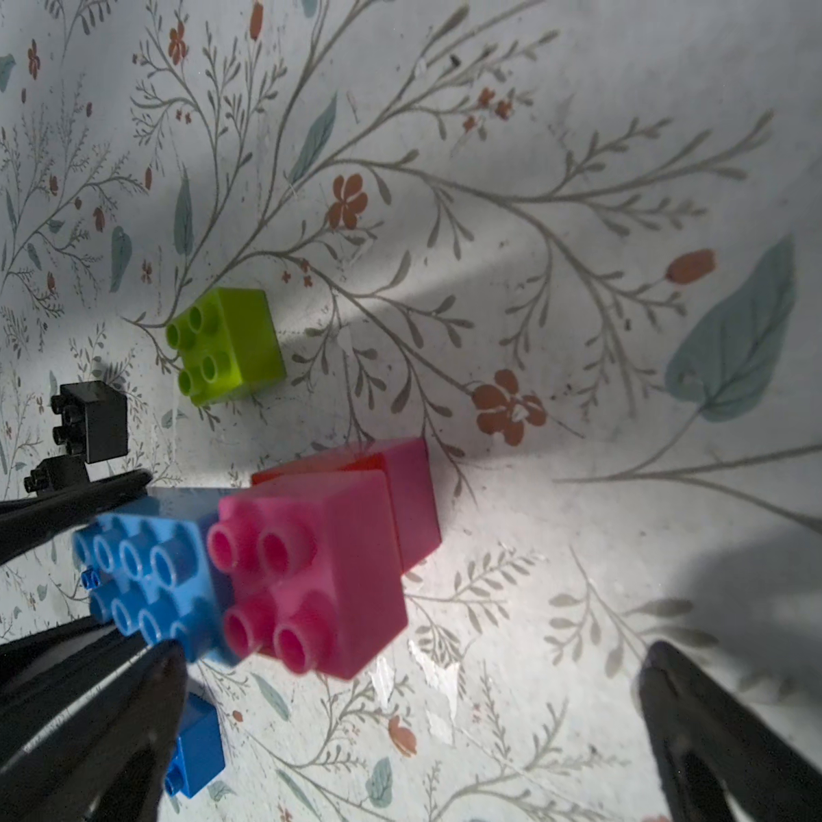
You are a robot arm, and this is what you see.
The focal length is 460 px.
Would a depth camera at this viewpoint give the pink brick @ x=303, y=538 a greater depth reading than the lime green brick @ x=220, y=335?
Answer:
no
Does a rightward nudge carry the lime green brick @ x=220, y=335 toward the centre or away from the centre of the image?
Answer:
toward the centre
